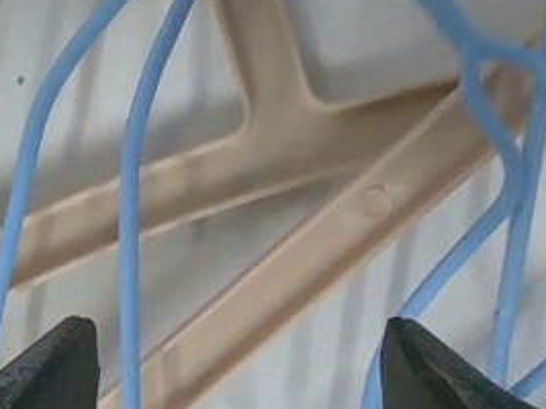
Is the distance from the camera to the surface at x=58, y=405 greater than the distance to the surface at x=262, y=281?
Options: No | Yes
No
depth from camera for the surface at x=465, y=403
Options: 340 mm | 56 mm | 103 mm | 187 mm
103 mm
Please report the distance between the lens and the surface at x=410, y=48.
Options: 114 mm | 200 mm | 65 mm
200 mm
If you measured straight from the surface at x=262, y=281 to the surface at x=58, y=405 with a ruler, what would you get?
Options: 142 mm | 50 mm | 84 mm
84 mm
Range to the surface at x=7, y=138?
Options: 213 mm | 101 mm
213 mm
